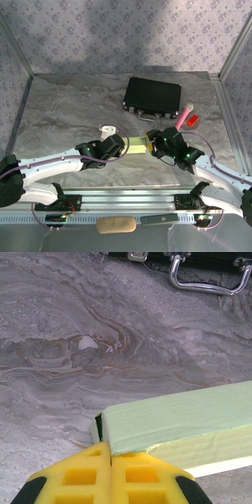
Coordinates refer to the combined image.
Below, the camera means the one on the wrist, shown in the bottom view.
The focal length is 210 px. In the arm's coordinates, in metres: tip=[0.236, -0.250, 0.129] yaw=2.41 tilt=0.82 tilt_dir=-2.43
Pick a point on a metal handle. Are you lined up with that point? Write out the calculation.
Metal handle: pixel (209, 278)
Going straight down, the gripper lands at: (94, 456)
Offset right in the image ≈ 0.157 m
Offset up in the image ≈ 0.237 m
Image right, in the arm's axes = (cos(yaw), sin(yaw)) = (cos(2.41), sin(2.41)) = (-0.744, 0.668)
Image up, in the arm's axes = (-sin(yaw), cos(yaw)) = (-0.668, -0.744)
Move = offset right · image right + offset up · image up = 0.157 · (-0.744, 0.668) + 0.237 · (-0.668, -0.744) = (-0.275, -0.071) m
New position = tip + move = (0.236, -0.250) + (-0.275, -0.071) = (-0.039, -0.321) m
Distance to move = √((-0.275)² + (-0.071)²) = 0.284 m
Lined up (within 0.02 m)? 0.284 ≥ 0.02, so no
